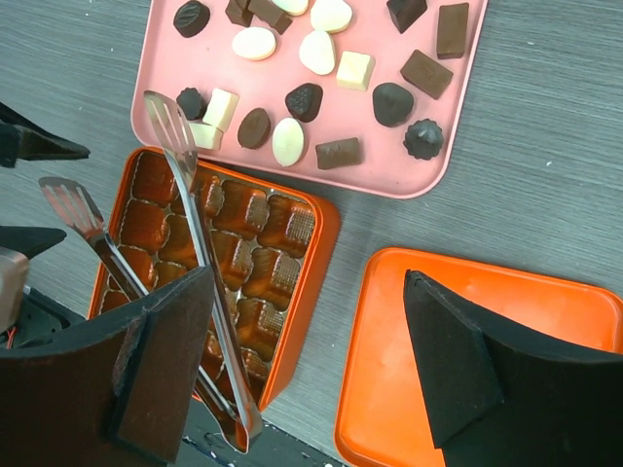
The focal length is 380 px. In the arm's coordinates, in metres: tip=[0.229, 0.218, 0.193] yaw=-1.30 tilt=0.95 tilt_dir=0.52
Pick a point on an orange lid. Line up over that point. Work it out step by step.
Orange lid: pixel (382, 423)
Spot straight below the gripper: (378, 262)
Error right in the picture ≈ 0.001 m
Error up in the picture ≈ -0.133 m
Picture right, in the arm's axes = (cos(yaw), sin(yaw)) = (cos(-1.30), sin(-1.30)) = (0.267, -0.964)
Picture up, in the arm's axes = (-sin(yaw), cos(yaw)) = (0.964, 0.267)
Move = error right × picture right + error up × picture up = 0.001 × (0.267, -0.964) + (-0.133) × (0.964, 0.267) = (-0.128, -0.036) m
Goal = tip + move = (0.229, 0.218) + (-0.128, -0.036) = (0.101, 0.182) m
Distance to move = √((-0.128)² + (-0.036)²) = 0.133 m
Lined up to begin with (within 0.02 m)? 0.133 ≥ 0.02, so no
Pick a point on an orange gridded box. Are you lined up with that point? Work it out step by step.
Orange gridded box: pixel (274, 231)
Spot straight below the gripper: (378, 262)
Error right in the picture ≈ -0.090 m
Error up in the picture ≈ 0.027 m
Picture right, in the arm's axes = (cos(yaw), sin(yaw)) = (cos(-1.30), sin(-1.30)) = (0.267, -0.964)
Picture up, in the arm's axes = (-sin(yaw), cos(yaw)) = (0.964, 0.267)
Move = error right × picture right + error up × picture up = -0.090 × (0.267, -0.964) + 0.027 × (0.964, 0.267) = (0.002, 0.094) m
Goal = tip + move = (0.229, 0.218) + (0.002, 0.094) = (0.231, 0.312) m
Distance to move = √(0.002² + 0.094²) = 0.094 m
Lined up (within 0.02 m)? 0.094 ≥ 0.02, so no
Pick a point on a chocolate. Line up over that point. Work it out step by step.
Chocolate: pixel (422, 72)
Spot straight below the gripper: (378, 262)
Error right in the picture ≈ 0.038 m
Error up in the picture ≈ 0.146 m
Picture right, in the arm's axes = (cos(yaw), sin(yaw)) = (cos(-1.30), sin(-1.30)) = (0.267, -0.964)
Picture up, in the arm's axes = (-sin(yaw), cos(yaw)) = (0.964, 0.267)
Move = error right × picture right + error up × picture up = 0.038 × (0.267, -0.964) + 0.146 × (0.964, 0.267) = (0.151, 0.002) m
Goal = tip + move = (0.229, 0.218) + (0.151, 0.002) = (0.380, 0.220) m
Distance to move = √(0.151² + 0.002²) = 0.151 m
Lined up to begin with (within 0.02 m)? 0.151 ≥ 0.02, so no
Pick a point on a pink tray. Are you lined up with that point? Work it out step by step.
Pink tray: pixel (201, 62)
Spot straight below the gripper: (378, 262)
Error right in the picture ≈ -0.167 m
Error up in the picture ≈ 0.190 m
Picture right, in the arm's axes = (cos(yaw), sin(yaw)) = (cos(-1.30), sin(-1.30)) = (0.267, -0.964)
Picture up, in the arm's axes = (-sin(yaw), cos(yaw)) = (0.964, 0.267)
Move = error right × picture right + error up × picture up = -0.167 × (0.267, -0.964) + 0.190 × (0.964, 0.267) = (0.139, 0.212) m
Goal = tip + move = (0.229, 0.218) + (0.139, 0.212) = (0.368, 0.430) m
Distance to move = √(0.139² + 0.212²) = 0.254 m
Lined up (within 0.02 m)? 0.254 ≥ 0.02, so no
